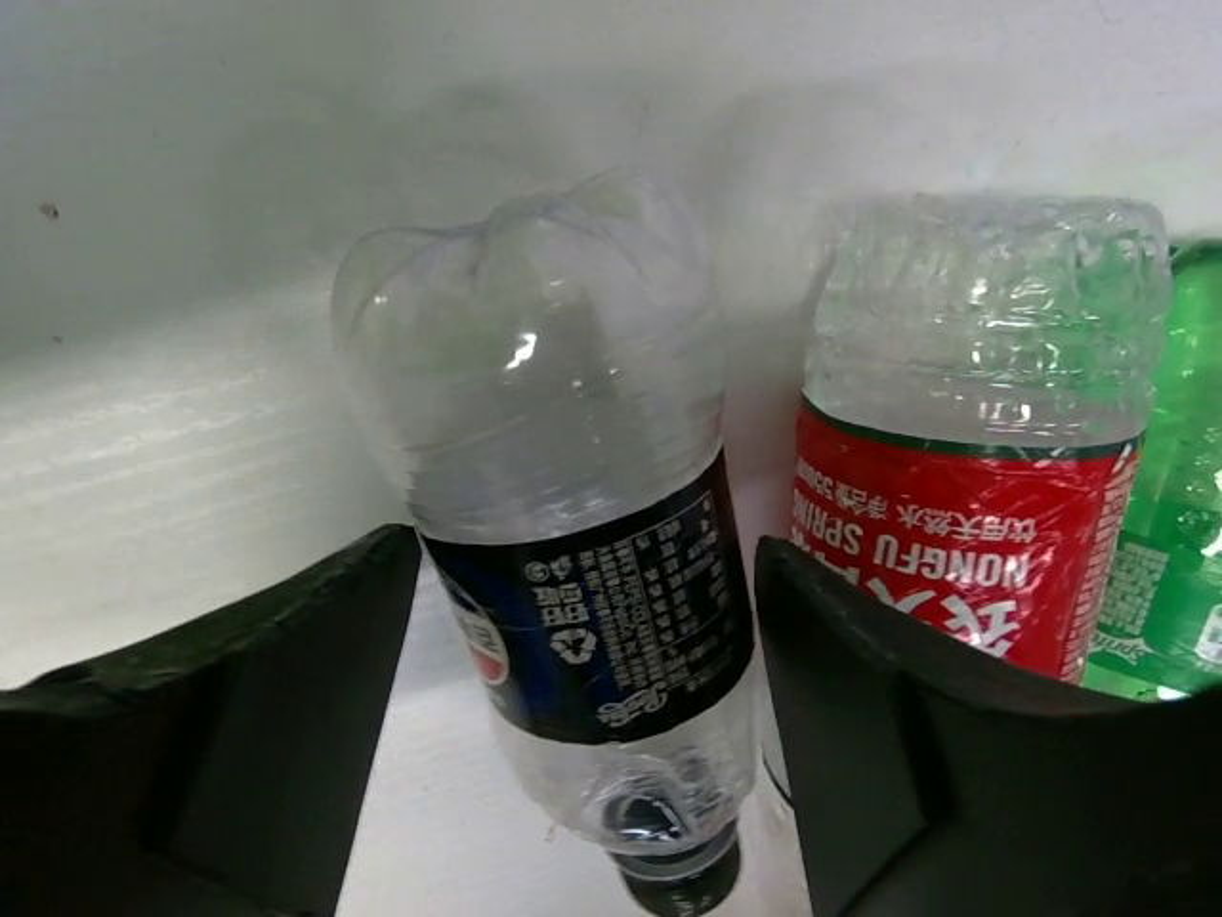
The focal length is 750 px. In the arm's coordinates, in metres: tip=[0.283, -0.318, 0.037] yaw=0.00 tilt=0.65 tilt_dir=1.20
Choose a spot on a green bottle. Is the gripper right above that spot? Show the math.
Green bottle: pixel (1184, 516)
Where the gripper would land: (580, 549)
Gap right in the picture ~ 0.121 m
Gap up in the picture ~ 0.006 m
Picture right, in the arm's axes = (cos(yaw), sin(yaw)) = (cos(0.00), sin(0.00)) = (1.000, 0.000)
Picture up, in the arm's axes = (-sin(yaw), cos(yaw)) = (0.000, 1.000)
Move = gap right * picture right + gap up * picture up = 0.121 * (1.000, 0.000) + 0.006 * (0.000, 1.000) = (0.121, 0.006) m
Goal = tip + move = (0.283, -0.318) + (0.121, 0.006) = (0.404, -0.312) m
Length of the move = sqrt(0.121**2 + 0.006**2) = 0.121 m
Lined up (within 0.02 m)? 0.121 >= 0.02, so no
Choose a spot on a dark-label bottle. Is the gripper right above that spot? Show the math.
Dark-label bottle: pixel (554, 440)
Where the gripper would land: (580, 549)
Gap right in the picture ~ -0.010 m
Gap up in the picture ~ 0.029 m
Picture right, in the arm's axes = (cos(yaw), sin(yaw)) = (cos(0.00), sin(0.00)) = (1.000, 0.000)
Picture up, in the arm's axes = (-sin(yaw), cos(yaw)) = (0.000, 1.000)
Move = gap right * picture right + gap up * picture up = -0.010 * (1.000, 0.000) + 0.029 * (0.000, 1.000) = (-0.010, 0.029) m
Goal = tip + move = (0.283, -0.318) + (-0.010, 0.029) = (0.273, -0.289) m
Length of the move = sqrt((-0.010)**2 + 0.029**2) = 0.031 m
Lined up (within 0.02 m)? 0.031 >= 0.02, so no
